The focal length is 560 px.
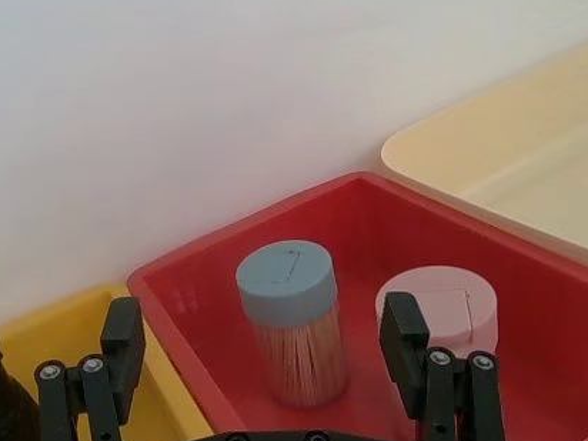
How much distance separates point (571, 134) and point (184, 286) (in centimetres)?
41.3

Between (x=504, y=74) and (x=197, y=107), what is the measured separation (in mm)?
296

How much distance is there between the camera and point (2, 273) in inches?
11.93

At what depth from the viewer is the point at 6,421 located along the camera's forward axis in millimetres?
250

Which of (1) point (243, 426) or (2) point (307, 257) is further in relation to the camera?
(2) point (307, 257)

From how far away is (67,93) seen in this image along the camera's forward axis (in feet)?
0.996

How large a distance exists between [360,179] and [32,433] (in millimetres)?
265

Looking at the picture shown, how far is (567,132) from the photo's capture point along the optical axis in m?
0.561

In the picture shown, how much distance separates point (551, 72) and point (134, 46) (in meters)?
0.384

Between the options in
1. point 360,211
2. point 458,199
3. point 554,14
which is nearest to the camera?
point 458,199

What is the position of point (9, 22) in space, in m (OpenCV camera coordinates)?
(-0.144, -0.100, 0.278)

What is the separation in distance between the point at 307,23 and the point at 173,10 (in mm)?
97

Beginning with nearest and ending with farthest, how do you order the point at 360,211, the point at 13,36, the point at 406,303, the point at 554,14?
the point at 406,303
the point at 13,36
the point at 360,211
the point at 554,14

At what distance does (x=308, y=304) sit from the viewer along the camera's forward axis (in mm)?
275

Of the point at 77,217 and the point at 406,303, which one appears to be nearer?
the point at 406,303

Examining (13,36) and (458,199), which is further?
(458,199)

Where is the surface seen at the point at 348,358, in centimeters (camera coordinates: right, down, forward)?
(3.3, 8.4, 34.0)

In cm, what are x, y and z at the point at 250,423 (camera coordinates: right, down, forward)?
(-2.4, 11.3, 30.6)

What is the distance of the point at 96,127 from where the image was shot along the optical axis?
1.041 feet

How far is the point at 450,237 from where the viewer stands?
1.072ft

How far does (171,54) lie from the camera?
33.5 centimetres

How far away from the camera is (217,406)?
0.236 meters

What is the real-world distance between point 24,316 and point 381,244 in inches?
9.27
